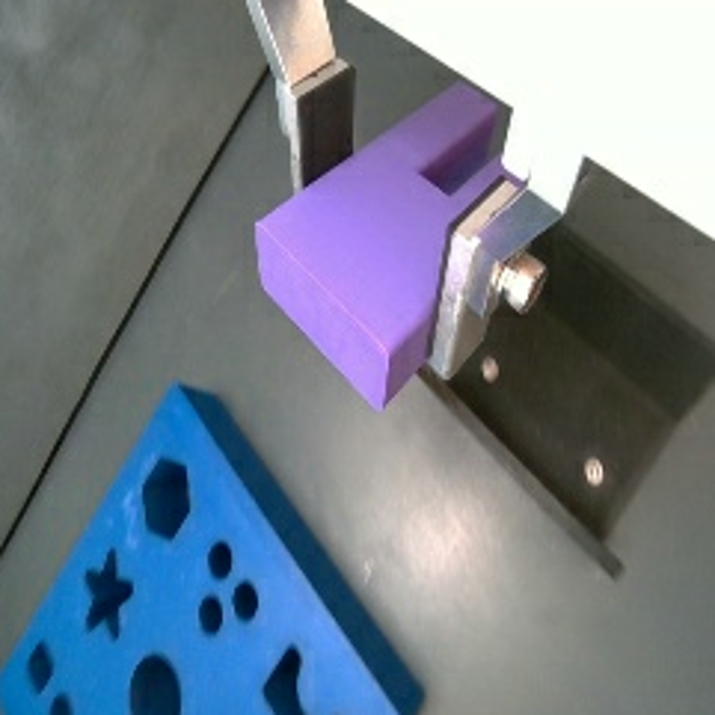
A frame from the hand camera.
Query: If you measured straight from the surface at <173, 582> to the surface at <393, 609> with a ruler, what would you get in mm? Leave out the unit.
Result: 147
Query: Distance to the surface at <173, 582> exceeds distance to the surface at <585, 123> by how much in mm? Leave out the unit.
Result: 236
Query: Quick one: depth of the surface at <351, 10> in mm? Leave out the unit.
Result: 390
